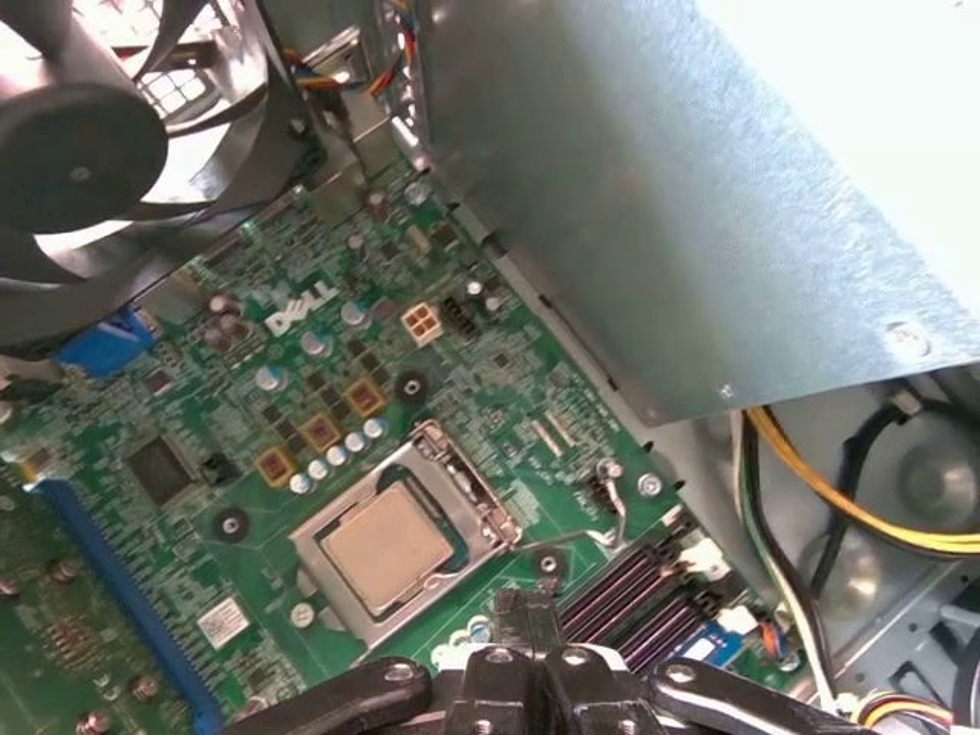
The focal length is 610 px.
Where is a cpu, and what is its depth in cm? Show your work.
Position in the image: (380, 548)
Edge pixels: (346, 580), (428, 515)
Apparent size = sqrt((428 - 346)^2 + (580 - 515)^2) = 105 px
True size ≈ 3.3 cm
Depth = focal length * true size / apparent size = 610 * 3.3 / 105 = 19.2 cm
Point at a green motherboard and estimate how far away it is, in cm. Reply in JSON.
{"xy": [329, 345], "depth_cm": 21.1}
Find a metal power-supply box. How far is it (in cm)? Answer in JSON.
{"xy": [689, 201], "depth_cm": 10.9}
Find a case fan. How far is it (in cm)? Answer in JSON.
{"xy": [77, 153], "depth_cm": 11.3}
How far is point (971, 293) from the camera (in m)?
0.073
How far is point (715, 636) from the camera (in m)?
0.187
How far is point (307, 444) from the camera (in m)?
0.204
